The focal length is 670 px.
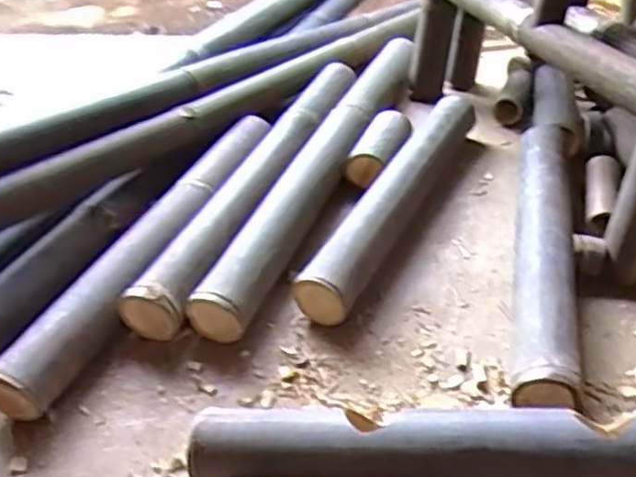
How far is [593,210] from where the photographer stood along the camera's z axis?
0.92 m

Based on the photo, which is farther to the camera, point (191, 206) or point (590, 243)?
point (191, 206)

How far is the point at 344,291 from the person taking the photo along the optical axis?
839 mm

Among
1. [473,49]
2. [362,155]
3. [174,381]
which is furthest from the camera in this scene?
[473,49]

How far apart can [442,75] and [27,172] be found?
767mm

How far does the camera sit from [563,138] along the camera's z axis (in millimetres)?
1036

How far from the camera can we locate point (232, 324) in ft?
2.80

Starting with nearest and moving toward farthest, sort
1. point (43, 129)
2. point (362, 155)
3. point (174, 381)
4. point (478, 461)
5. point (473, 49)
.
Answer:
point (478, 461), point (174, 381), point (43, 129), point (362, 155), point (473, 49)

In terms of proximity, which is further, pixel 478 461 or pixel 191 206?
pixel 191 206

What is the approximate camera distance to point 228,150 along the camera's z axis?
3.580 feet

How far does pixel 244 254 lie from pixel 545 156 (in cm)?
45.8

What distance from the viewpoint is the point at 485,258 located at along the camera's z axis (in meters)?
0.93

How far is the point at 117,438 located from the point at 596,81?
71.8 cm

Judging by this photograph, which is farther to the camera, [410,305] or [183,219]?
[183,219]

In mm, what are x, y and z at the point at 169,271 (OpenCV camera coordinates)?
(-187, 41, 877)

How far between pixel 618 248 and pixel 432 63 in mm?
591

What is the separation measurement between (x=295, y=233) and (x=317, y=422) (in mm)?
359

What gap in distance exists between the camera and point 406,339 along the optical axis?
82.8 centimetres

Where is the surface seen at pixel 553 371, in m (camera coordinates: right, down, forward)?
(0.241, 0.136, 0.674)

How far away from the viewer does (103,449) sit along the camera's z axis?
2.493ft

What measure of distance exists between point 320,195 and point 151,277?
0.28 meters

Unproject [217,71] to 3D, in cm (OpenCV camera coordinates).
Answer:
(-17.6, -29.8, 120.7)

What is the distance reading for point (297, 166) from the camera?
101.6 cm
